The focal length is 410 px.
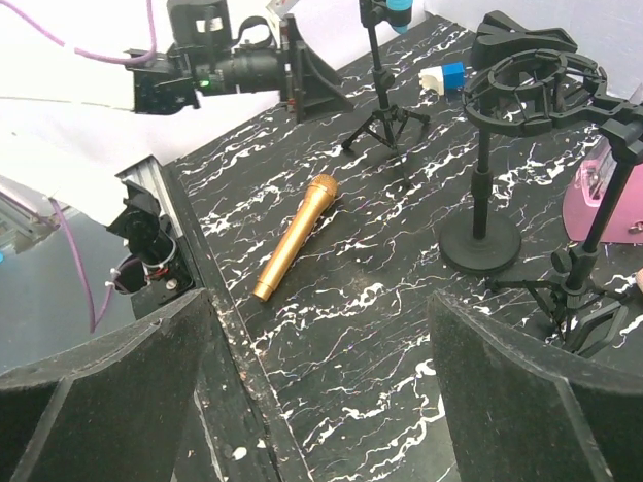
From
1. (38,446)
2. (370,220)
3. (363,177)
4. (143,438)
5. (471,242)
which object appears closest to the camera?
(38,446)

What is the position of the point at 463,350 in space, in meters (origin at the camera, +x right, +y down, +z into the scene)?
(0.039, 0.030, 0.110)

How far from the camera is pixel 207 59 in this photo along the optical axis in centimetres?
50.2

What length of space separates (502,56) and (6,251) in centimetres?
101.0

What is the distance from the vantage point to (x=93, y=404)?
0.07 m

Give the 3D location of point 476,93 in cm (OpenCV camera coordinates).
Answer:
(12.3, -11.7, 31.9)

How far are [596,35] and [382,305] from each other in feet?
1.81

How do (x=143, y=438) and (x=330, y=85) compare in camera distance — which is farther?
(x=330, y=85)

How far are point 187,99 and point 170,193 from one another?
360mm

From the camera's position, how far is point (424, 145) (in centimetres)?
71.4

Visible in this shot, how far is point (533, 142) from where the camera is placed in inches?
25.69

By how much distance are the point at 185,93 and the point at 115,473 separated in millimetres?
501

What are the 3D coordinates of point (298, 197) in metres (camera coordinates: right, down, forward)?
(-0.041, -0.078, 0.722)

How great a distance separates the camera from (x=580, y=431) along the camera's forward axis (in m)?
0.06

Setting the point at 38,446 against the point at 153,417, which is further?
the point at 153,417

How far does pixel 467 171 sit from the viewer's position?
654 millimetres

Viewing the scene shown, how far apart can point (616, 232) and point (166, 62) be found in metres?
0.60

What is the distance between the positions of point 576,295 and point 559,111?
19.8 cm

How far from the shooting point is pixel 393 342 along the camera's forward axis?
1.716ft

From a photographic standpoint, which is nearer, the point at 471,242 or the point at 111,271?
the point at 471,242

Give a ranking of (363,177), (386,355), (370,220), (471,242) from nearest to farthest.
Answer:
(386,355) → (471,242) → (370,220) → (363,177)

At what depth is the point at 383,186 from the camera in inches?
26.89

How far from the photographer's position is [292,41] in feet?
1.68
